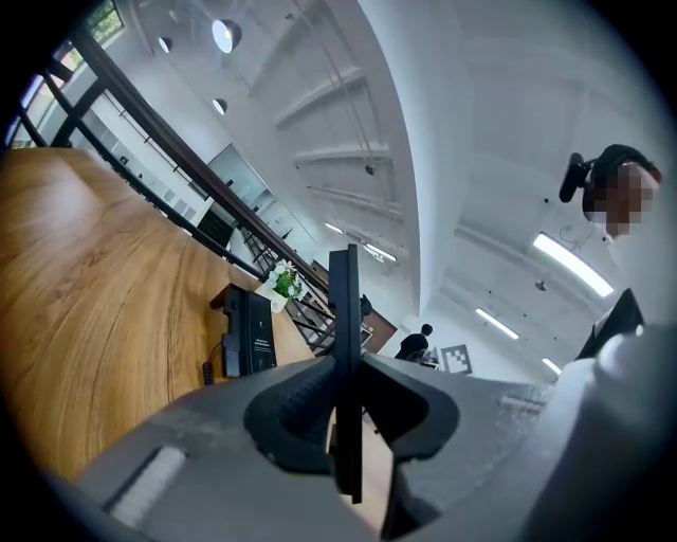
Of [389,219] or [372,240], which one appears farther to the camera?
[372,240]

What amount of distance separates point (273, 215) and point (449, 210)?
4.970m

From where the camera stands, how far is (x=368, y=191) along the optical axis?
3.402m

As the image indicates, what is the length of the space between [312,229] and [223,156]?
3725 mm

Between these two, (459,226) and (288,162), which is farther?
(288,162)

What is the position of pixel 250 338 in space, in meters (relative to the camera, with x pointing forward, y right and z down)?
(0.276, -0.179, 0.127)

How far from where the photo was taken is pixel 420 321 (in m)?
4.456

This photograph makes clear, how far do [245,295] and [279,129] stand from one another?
18.017 feet

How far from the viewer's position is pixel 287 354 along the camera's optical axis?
427mm

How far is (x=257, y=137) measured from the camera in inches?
131.82

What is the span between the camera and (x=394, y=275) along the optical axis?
5382 millimetres

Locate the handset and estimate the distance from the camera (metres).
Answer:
(346, 317), 0.104 metres

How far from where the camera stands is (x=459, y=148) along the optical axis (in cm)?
142.6

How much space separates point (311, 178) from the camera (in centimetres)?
457.6

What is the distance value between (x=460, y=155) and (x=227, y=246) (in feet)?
15.298

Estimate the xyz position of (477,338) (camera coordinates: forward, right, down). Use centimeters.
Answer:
(338.5, 367.5, 176.0)

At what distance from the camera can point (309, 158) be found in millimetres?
3704

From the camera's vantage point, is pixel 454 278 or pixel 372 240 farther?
pixel 372 240
